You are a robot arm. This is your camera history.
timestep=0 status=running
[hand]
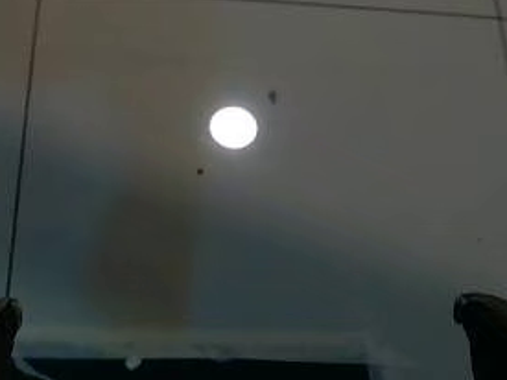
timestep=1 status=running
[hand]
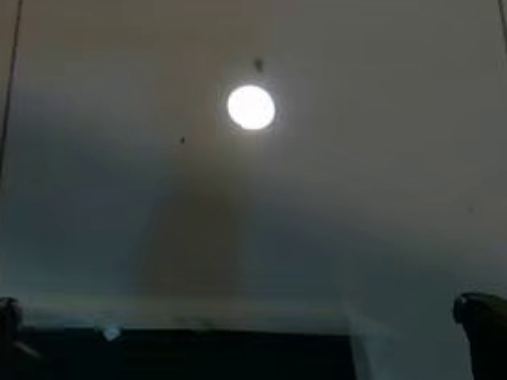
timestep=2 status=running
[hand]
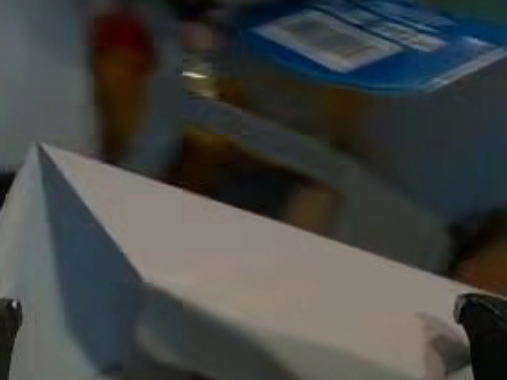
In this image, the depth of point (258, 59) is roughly 6.8 in.
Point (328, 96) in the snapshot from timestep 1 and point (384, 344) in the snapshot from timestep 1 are 11.3 in apart.
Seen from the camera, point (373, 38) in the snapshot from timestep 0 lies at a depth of 37.3 in.
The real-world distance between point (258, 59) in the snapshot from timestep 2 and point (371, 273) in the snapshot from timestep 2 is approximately 2.6 in.
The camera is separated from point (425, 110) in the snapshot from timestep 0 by 36.1 in.
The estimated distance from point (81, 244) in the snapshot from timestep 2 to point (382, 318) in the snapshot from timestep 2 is 1.9 in.
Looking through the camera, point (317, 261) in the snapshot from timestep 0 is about 32.2 in away.
